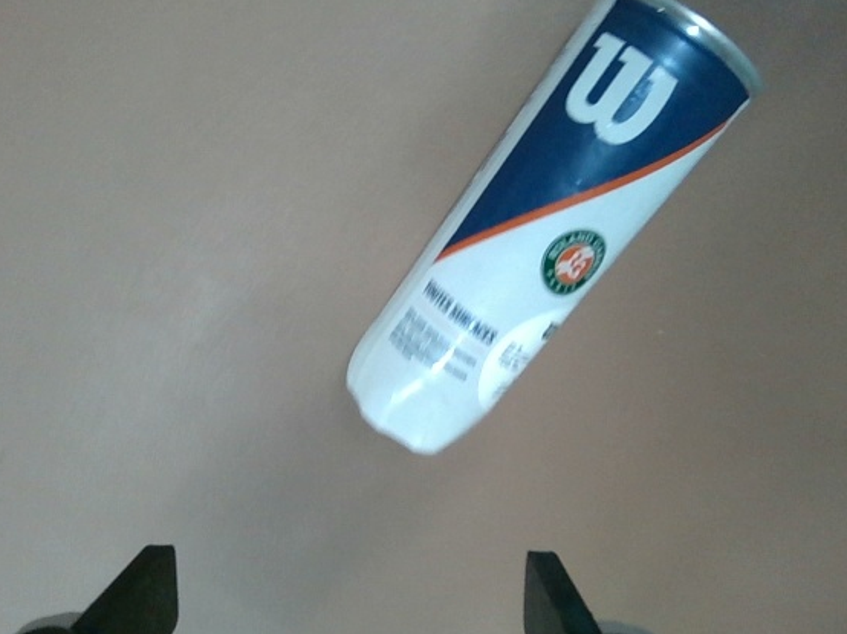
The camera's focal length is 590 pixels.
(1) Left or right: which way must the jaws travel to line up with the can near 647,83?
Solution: right
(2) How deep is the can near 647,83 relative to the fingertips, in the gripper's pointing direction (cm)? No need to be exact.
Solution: 6 cm
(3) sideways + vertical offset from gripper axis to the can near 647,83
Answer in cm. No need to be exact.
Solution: right 10 cm, up 16 cm
